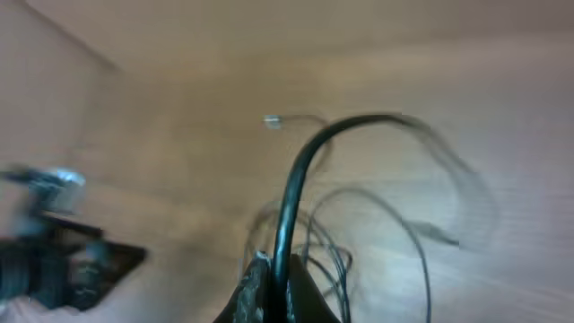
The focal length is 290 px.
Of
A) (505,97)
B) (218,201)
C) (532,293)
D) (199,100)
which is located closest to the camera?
(532,293)

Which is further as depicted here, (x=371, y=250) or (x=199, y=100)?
(x=199, y=100)

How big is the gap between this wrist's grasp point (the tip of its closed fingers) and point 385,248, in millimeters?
378

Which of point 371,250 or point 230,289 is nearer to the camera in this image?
point 371,250

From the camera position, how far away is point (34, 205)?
31.4 centimetres

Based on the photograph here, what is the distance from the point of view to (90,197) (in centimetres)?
79.1

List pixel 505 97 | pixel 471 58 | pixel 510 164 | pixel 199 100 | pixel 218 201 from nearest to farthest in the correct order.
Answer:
pixel 510 164 < pixel 505 97 < pixel 471 58 < pixel 218 201 < pixel 199 100

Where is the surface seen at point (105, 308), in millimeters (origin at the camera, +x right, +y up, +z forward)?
(-393, -325, 633)

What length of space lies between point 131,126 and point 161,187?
0.826ft

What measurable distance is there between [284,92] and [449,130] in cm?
31.7

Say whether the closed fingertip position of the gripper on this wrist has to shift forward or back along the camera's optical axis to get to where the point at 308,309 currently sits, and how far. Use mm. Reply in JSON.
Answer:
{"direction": "back", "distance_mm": 35}

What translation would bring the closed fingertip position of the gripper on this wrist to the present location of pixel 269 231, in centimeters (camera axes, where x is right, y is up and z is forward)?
(-2.6, -9.2, 42.6)

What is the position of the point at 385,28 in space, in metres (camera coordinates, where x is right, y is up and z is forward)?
(0.183, 0.239, 0.526)

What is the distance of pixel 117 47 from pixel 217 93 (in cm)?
39.6

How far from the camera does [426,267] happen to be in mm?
398

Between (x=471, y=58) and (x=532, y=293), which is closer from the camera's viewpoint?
(x=532, y=293)

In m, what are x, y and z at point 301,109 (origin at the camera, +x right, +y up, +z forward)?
(0.034, 0.099, 0.576)

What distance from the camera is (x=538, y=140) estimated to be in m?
0.388

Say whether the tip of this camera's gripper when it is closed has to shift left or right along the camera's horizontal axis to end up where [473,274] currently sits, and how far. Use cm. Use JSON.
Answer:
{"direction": "right", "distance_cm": 24.5}

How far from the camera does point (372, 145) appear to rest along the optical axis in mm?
489

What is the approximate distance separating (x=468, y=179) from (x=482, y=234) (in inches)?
2.99

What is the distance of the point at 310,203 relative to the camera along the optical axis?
503 mm

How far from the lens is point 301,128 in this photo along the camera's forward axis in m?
0.562

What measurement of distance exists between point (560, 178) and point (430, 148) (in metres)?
0.155

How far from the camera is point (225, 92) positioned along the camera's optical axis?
689mm

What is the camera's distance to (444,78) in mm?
472

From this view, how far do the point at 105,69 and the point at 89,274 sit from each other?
89.9 centimetres
